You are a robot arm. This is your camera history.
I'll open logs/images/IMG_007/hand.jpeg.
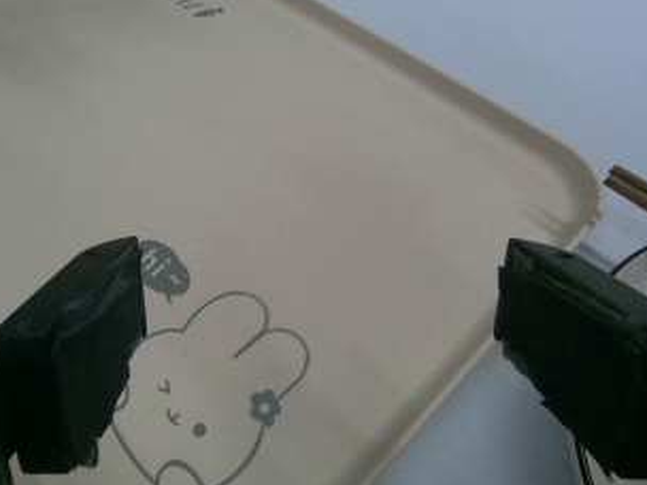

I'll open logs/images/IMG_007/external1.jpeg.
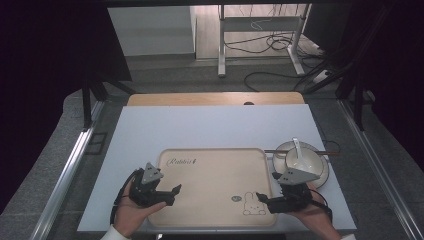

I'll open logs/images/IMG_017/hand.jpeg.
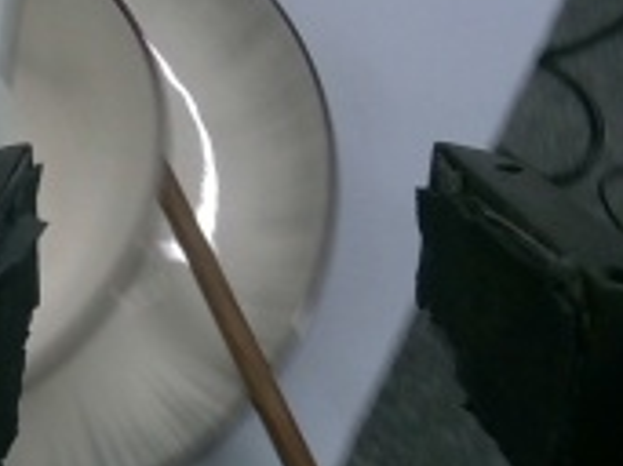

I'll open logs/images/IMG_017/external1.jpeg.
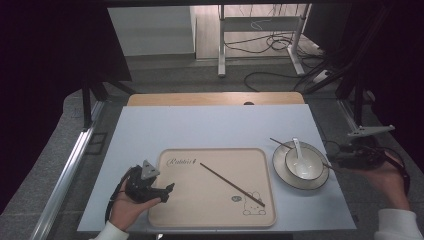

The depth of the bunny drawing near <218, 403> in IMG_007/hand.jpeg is 16.4 cm.
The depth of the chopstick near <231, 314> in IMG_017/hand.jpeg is 19.0 cm.
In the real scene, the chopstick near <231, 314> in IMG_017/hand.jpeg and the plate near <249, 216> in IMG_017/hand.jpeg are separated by 4.1 cm, point to point.
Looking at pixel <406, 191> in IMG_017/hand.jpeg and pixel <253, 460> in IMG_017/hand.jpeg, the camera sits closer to pixel <253, 460> in IMG_017/hand.jpeg.
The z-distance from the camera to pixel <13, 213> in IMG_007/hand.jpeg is 20.0 cm.
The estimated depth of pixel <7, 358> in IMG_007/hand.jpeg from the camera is 6.0 cm.
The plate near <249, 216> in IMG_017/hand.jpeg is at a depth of 22.3 cm.
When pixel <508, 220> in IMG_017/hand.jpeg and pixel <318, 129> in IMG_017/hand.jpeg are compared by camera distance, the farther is pixel <318, 129> in IMG_017/hand.jpeg.
